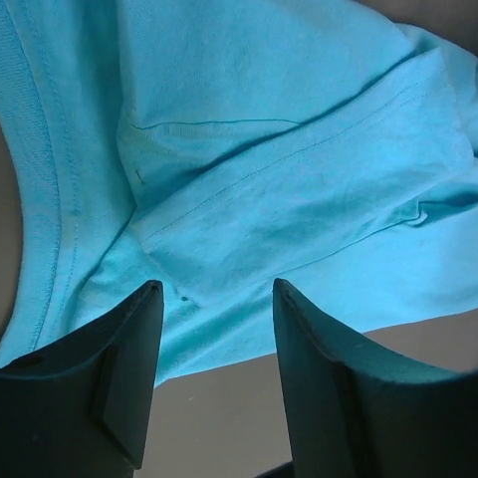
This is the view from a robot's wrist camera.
Q: If crop_x is updated from the collar at pixel (50, 179)'s center x to the folded sleeve at pixel (309, 189)'s center x, does the crop move toward the right or left?
A: right
Q: Was the camera aimed too far right to have the collar at pixel (50, 179) centred?
A: yes
